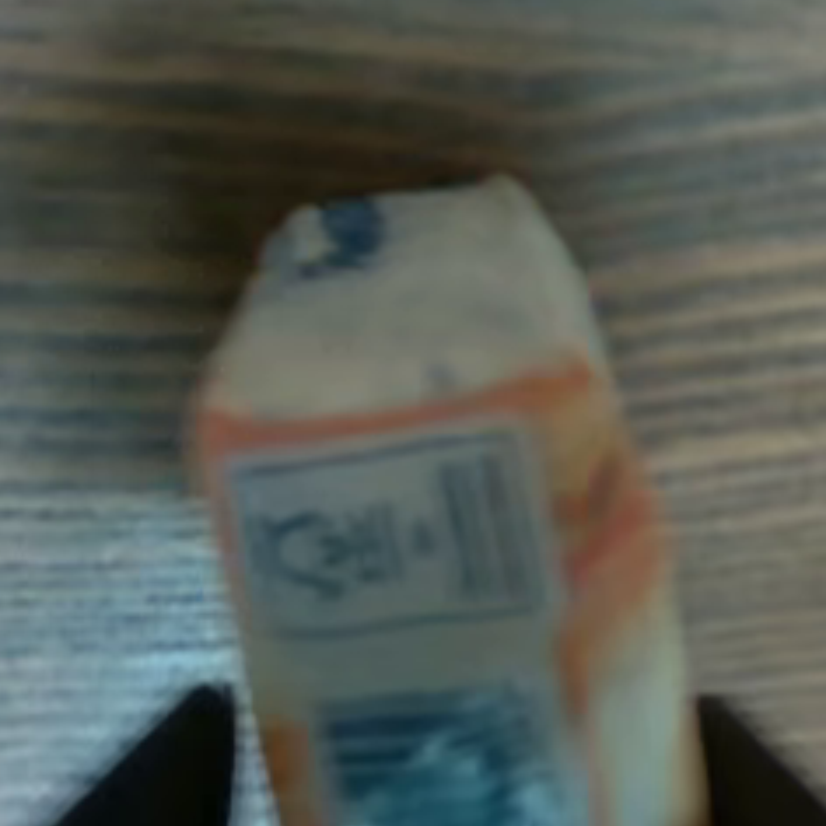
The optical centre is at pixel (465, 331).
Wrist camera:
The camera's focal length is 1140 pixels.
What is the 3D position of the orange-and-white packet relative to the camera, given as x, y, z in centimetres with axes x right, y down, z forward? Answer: (-0.3, 0.8, 6.4)
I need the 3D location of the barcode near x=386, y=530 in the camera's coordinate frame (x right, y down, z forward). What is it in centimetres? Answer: (-0.5, 1.1, 6.5)
